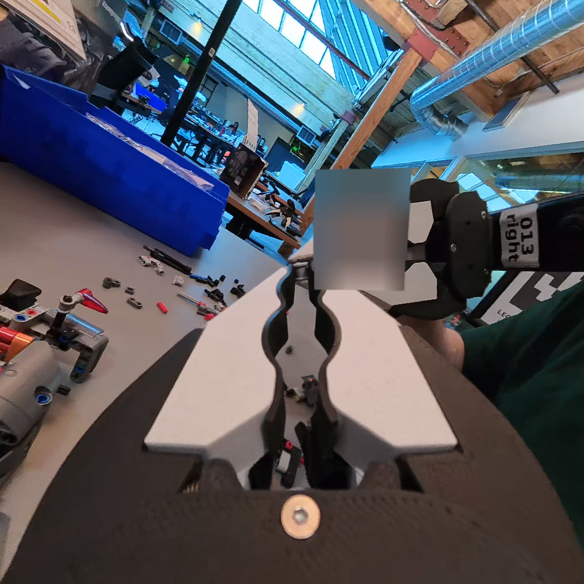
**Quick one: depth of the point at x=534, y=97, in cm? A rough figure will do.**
Roughly 328 cm.

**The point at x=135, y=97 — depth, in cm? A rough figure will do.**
Roughly 310 cm.

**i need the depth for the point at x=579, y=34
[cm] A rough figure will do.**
Roughly 278 cm.

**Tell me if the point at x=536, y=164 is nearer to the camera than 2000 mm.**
Nope.

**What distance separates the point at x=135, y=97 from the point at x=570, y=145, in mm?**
Roughly 3870 mm.

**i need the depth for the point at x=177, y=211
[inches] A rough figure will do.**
Roughly 18 in.

